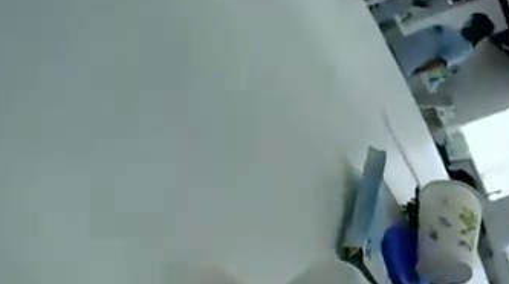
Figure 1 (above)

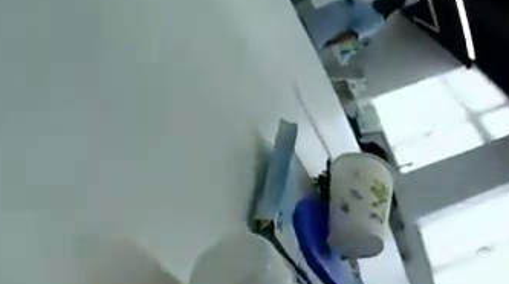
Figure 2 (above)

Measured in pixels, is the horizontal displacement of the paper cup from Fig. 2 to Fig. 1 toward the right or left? right
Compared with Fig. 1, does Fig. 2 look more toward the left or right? right
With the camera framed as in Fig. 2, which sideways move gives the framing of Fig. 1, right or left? left
